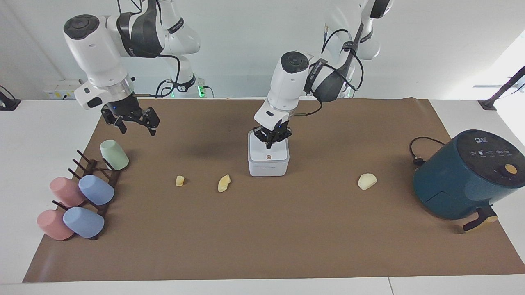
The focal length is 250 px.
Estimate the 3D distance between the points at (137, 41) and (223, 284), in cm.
71.3
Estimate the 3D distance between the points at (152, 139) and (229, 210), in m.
0.473
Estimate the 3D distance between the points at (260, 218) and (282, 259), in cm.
15.4
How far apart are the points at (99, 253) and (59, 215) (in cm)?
17.0
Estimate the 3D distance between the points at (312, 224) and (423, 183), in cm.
43.1
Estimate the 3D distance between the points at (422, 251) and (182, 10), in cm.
166.6
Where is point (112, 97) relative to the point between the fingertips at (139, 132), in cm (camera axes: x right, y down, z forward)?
2.1, -7.5, -17.3
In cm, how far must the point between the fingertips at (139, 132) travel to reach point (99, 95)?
20.8
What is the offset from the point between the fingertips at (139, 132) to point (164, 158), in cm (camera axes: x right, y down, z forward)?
-1.7, 9.3, 24.8
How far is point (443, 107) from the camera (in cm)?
124.3
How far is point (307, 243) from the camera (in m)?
0.846
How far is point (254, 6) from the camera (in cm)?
149.7
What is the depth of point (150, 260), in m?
0.807
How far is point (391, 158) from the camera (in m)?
1.051
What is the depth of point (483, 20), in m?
1.616
